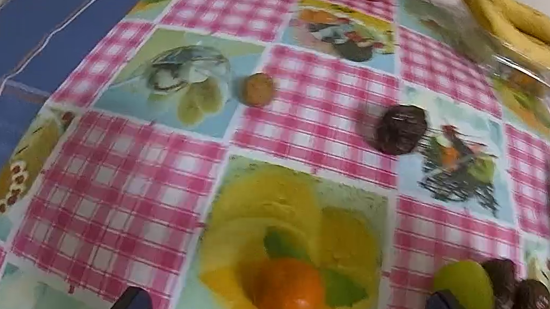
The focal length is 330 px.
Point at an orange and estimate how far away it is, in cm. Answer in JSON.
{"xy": [290, 290], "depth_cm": 15.2}
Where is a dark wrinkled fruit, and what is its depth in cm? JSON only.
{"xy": [403, 124], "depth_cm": 21.4}
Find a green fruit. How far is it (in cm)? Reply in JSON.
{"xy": [465, 278], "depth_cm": 16.3}
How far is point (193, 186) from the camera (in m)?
0.202
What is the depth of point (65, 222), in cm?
17.4
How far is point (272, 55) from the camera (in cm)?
27.4
